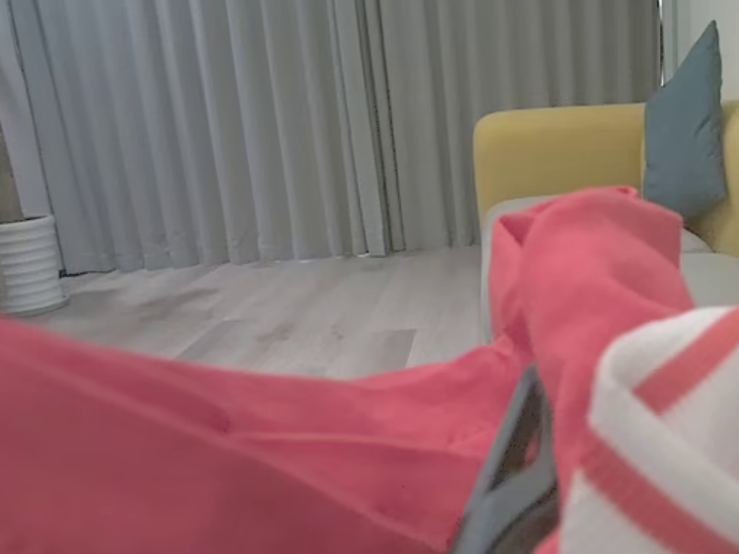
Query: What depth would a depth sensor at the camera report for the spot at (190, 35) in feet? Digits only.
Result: 12.0
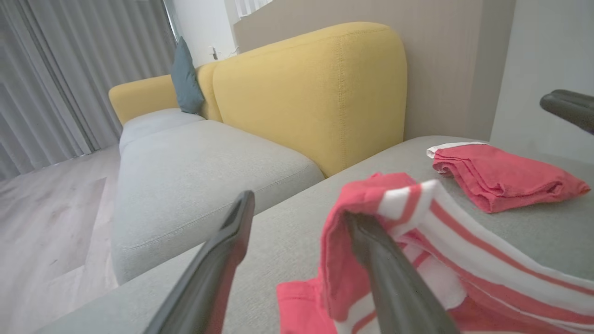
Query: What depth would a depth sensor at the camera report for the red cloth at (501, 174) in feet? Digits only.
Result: 1.1
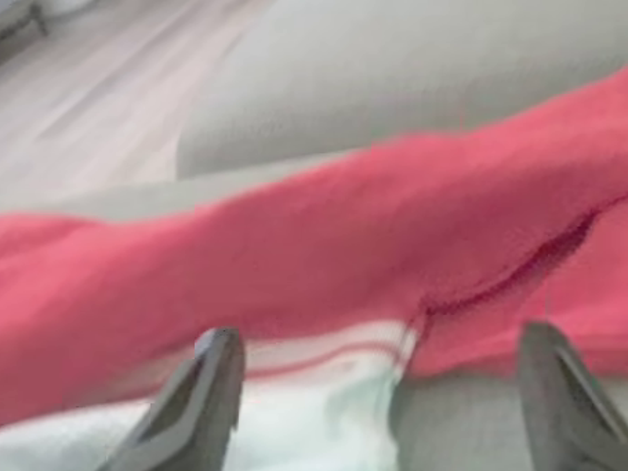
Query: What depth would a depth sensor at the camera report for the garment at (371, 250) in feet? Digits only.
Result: 0.7
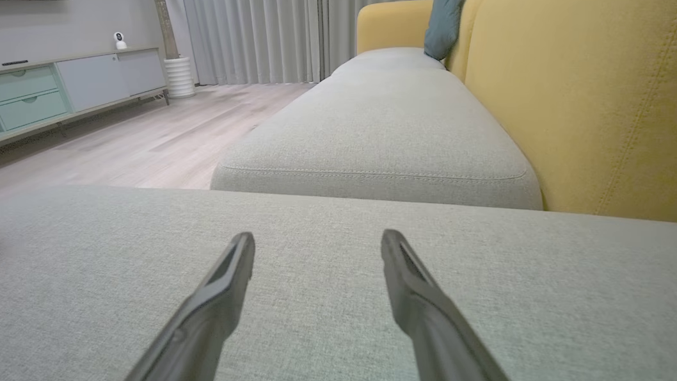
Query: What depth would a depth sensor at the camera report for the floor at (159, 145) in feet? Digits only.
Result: 5.8
